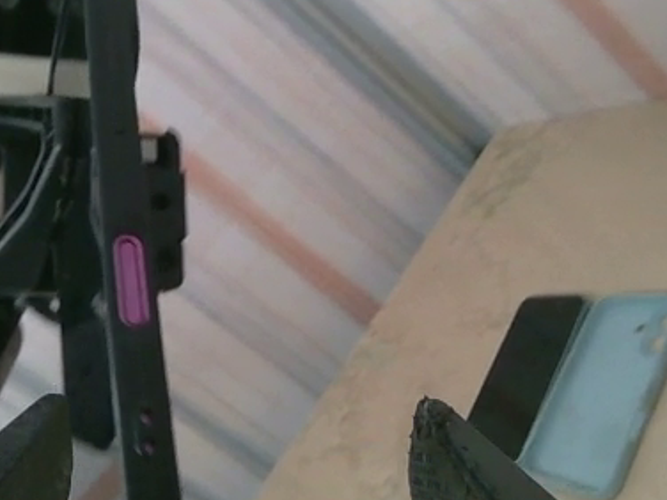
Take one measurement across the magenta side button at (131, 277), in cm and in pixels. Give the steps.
Physical span ≈ 1.8 cm
Edge pixels: (128, 234), (135, 324)
Span in the image = sqrt((135 - 128)^2 + (324 - 234)^2) = 90 px
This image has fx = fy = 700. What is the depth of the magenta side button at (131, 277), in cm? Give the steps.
Depth = focal length * physical span / span in the image = 700 * 1.8 / 90 = 14.0 cm
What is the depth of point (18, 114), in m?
0.211
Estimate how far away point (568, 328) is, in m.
0.533
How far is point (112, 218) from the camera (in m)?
0.136
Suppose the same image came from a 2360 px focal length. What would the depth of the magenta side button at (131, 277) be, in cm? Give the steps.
Depth = focal length * physical span / span in the image = 2360 * 1.8 / 90 = 47.2 cm
